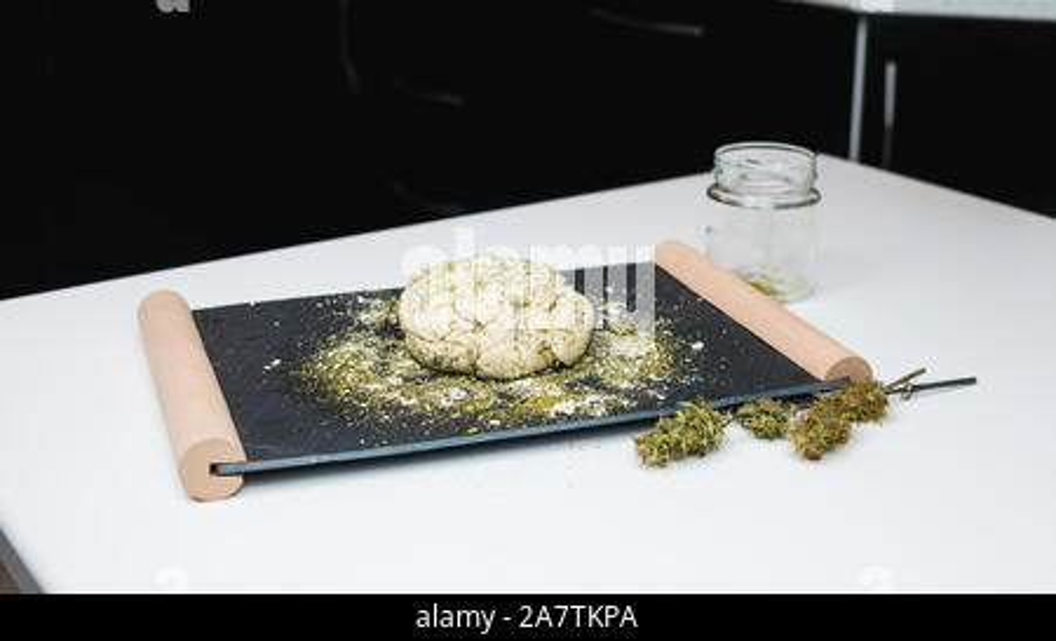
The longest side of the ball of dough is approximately 10 centimeters.
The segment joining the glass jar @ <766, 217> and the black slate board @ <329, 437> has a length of 34 centimeters.
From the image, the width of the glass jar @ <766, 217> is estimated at 7 centimeters.
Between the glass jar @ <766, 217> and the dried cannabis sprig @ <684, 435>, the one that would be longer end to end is the glass jar.
